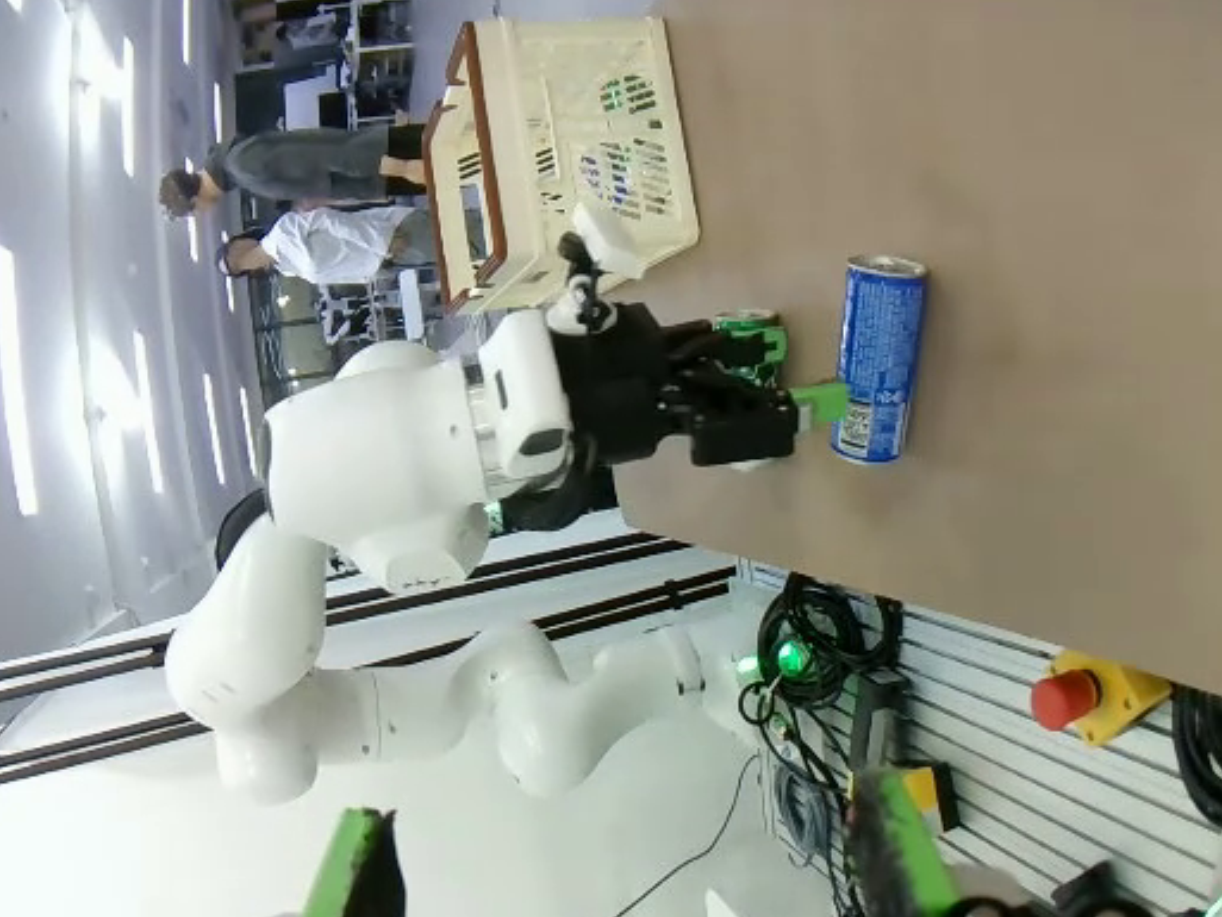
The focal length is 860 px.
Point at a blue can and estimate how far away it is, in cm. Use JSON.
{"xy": [887, 287], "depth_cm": 50.0}
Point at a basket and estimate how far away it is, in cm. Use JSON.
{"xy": [553, 115], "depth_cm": 72.7}
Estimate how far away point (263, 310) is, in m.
6.031
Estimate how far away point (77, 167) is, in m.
3.582
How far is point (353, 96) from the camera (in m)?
5.998
